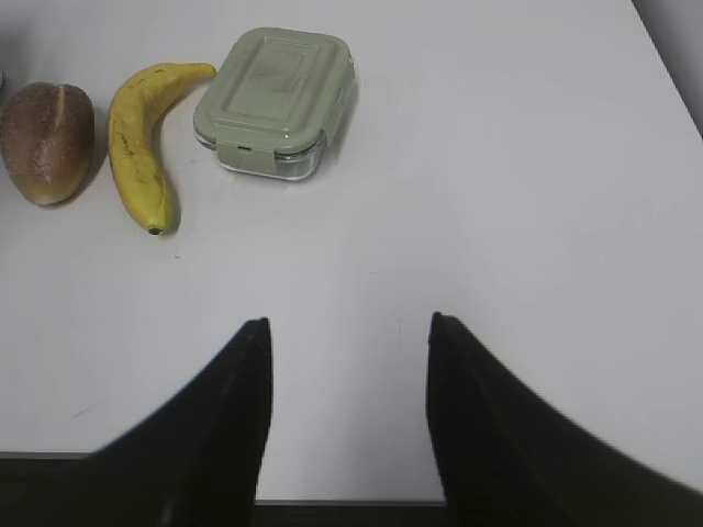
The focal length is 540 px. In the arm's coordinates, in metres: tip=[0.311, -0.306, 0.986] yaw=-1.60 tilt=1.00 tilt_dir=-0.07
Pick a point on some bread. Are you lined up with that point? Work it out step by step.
Bread: at (45, 139)
Where the gripper would land if lowered vertically: (318, 503)
Error right in the picture ≈ -0.208 m
Error up in the picture ≈ 0.248 m
Picture right, in the arm's axes = (cos(yaw), sin(yaw)) = (cos(-1.60), sin(-1.60)) = (-0.029, -1.000)
Picture up, in the arm's axes = (-sin(yaw), cos(yaw)) = (1.000, -0.029)
Move = error right * picture right + error up * picture up = -0.208 * (-0.029, -1.000) + 0.248 * (1.000, -0.029) = (0.254, 0.201) m
Target = tip + move = (0.311, -0.306) + (0.254, 0.201) = (0.565, -0.105) m
Length of the move = sqrt(0.254^2 + 0.201^2) = 0.324 m
Lined up (within 0.02 m)? 0.324 >= 0.02, so no
